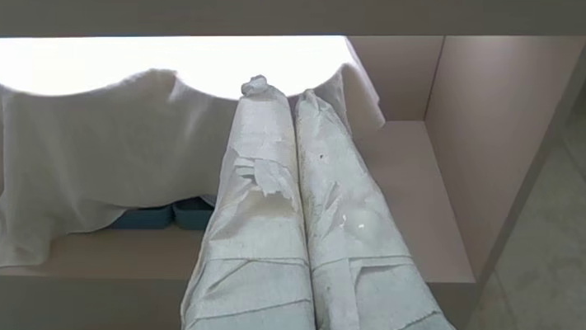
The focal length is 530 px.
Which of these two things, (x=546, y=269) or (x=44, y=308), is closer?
(x=44, y=308)

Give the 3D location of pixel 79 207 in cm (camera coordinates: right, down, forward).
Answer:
(-30.9, 6.1, 75.0)

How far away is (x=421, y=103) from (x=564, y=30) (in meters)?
0.503

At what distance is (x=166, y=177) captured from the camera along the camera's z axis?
72.4 centimetres

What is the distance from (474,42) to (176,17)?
0.472m

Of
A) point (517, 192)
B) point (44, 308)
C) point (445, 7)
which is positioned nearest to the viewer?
point (445, 7)

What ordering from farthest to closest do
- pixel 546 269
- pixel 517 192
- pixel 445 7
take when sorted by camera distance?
pixel 546 269 > pixel 517 192 > pixel 445 7

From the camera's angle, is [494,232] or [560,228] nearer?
[494,232]

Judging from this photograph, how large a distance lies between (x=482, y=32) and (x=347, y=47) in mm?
262

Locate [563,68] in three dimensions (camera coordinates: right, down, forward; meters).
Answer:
(0.263, -0.096, 0.546)

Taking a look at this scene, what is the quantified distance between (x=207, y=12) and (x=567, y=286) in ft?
3.680

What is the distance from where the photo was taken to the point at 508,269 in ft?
4.168

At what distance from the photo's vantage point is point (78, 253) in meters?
0.776

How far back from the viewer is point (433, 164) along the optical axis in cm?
94.1

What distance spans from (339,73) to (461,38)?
23.7 centimetres

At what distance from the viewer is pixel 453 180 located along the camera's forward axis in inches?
33.77

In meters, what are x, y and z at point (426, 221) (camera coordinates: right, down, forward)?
(0.202, 0.086, 0.851)

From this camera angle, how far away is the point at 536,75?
599 millimetres

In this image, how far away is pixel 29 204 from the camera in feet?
2.426

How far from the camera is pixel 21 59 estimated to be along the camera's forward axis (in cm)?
68.9

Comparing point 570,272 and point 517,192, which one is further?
point 570,272

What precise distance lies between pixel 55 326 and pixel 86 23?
579 millimetres

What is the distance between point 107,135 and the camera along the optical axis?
0.688 meters
